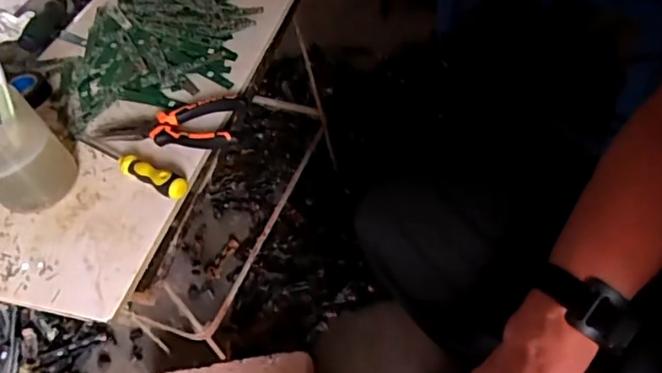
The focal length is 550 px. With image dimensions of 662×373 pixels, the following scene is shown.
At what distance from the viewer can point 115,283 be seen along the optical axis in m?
0.47

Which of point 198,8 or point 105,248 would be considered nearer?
point 105,248

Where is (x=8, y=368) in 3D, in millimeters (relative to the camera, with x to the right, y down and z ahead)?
(-499, 278, 913)

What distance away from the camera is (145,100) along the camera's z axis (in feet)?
1.96

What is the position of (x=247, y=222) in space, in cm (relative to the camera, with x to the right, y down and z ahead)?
(-14.9, 6.1, 101.5)

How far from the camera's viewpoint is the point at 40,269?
1.599 feet

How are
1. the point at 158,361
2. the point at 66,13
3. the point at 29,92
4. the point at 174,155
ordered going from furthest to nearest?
the point at 158,361 > the point at 66,13 > the point at 29,92 > the point at 174,155

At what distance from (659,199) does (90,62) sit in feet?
1.96

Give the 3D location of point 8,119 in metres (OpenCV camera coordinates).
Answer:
(-0.269, -0.058, 0.471)

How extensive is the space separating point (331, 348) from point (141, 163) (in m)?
0.46

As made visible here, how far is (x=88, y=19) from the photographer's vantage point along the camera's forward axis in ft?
2.36

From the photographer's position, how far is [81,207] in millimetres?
528

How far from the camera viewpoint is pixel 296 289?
911 millimetres

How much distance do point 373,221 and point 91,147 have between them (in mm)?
297

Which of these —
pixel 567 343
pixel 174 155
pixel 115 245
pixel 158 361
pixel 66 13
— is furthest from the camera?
pixel 158 361

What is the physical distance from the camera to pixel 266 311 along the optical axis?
915mm

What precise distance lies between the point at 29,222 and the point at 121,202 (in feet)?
0.28

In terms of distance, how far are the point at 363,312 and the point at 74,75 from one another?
1.740 feet

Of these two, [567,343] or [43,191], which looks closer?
[567,343]

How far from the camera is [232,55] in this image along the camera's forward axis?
0.62 m

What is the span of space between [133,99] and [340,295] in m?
0.45

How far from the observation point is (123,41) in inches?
25.36
